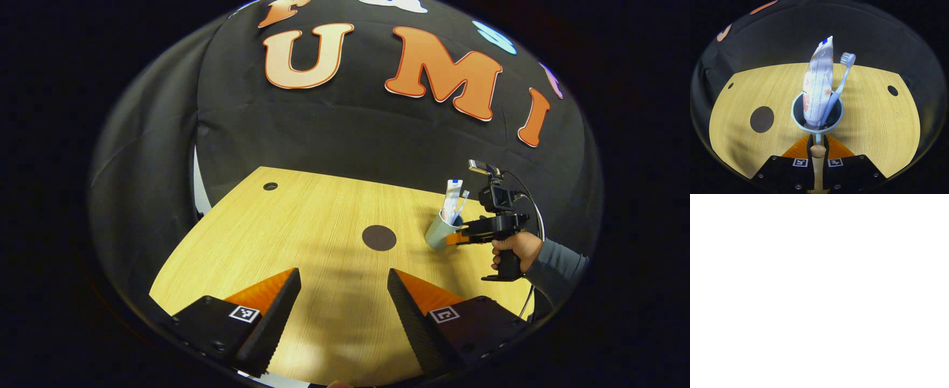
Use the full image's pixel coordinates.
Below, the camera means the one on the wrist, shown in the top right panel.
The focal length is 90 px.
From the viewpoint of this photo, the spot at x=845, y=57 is 94 mm away.
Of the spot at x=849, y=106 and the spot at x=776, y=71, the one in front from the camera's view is the spot at x=849, y=106.
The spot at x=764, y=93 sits 257 mm from the camera.
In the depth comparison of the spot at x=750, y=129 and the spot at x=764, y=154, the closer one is the spot at x=764, y=154.
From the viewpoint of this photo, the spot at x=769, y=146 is 158 mm away.
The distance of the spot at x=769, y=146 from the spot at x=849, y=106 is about 242 mm.
